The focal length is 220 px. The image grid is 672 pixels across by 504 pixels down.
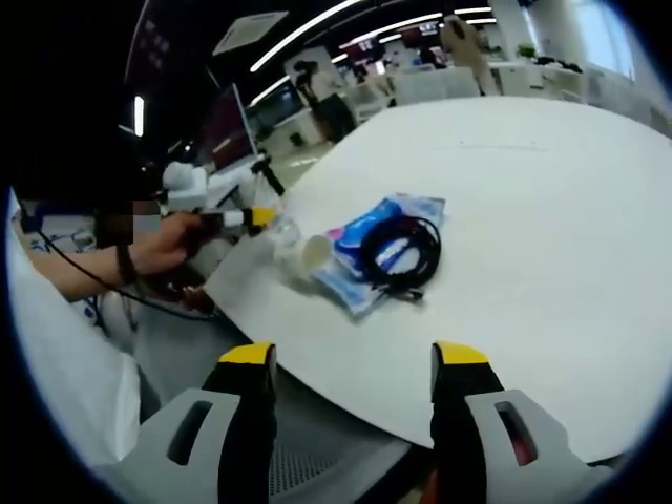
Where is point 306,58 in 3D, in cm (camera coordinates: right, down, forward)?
(-72.3, -347.2, 296.1)

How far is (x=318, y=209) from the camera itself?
1.632 feet

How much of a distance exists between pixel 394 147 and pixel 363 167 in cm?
12.1

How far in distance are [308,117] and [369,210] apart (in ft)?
13.002

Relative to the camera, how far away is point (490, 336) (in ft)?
0.571

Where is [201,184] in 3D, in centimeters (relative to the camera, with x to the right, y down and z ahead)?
(-20.9, -9.1, 26.5)

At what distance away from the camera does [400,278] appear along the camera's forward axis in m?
0.251

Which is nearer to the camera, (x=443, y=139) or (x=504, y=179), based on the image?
(x=504, y=179)

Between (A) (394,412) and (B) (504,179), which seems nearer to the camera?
(A) (394,412)

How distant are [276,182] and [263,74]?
4.653 meters

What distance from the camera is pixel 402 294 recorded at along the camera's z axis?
0.843 feet

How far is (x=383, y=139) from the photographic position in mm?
673

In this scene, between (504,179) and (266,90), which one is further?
(266,90)

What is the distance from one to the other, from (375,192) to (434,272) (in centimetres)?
24.5

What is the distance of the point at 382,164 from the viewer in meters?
0.535

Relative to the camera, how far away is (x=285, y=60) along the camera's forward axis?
3193 millimetres

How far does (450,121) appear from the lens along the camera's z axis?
1.931 feet

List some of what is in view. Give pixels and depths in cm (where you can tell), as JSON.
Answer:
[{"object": "coiled black cable", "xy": [404, 252]}, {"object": "small white cup", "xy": [310, 252], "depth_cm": 31.1}, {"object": "blue packet", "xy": [356, 230], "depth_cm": 34.6}]
